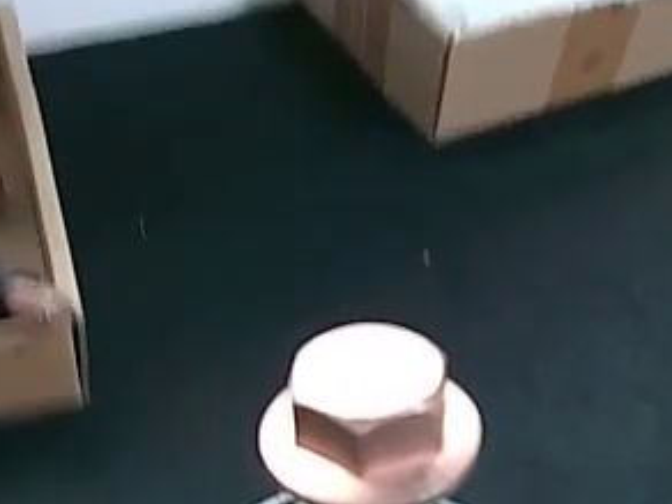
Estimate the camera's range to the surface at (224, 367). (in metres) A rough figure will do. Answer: Approximately 0.43 m
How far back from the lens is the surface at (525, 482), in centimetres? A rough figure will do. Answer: Approximately 39 cm
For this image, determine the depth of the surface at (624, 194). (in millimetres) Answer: Approximately 560 mm
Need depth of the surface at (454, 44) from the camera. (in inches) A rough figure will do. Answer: Approximately 21 in
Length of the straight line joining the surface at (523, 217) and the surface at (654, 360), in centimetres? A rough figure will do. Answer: Approximately 12 cm
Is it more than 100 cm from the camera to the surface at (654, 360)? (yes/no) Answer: No
